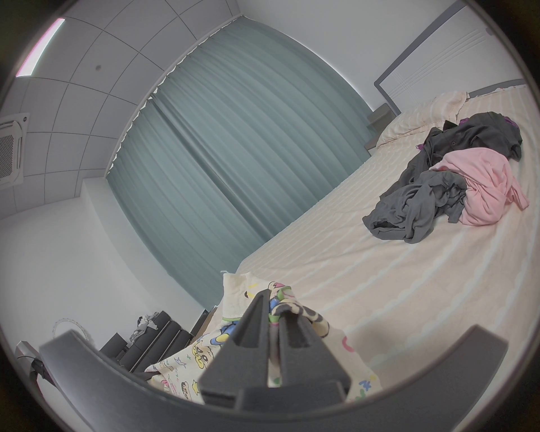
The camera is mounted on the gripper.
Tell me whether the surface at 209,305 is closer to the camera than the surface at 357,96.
No.
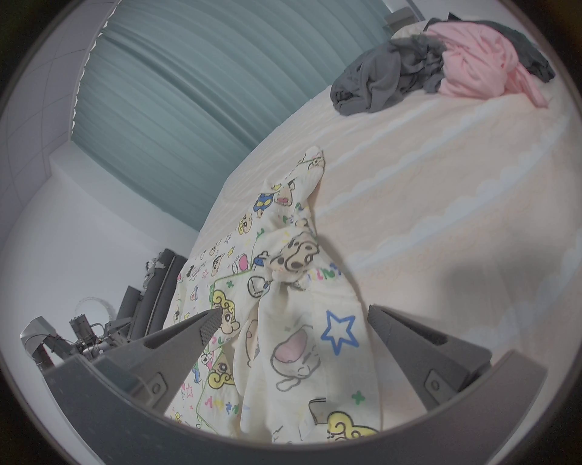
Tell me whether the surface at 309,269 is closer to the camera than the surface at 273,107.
Yes.
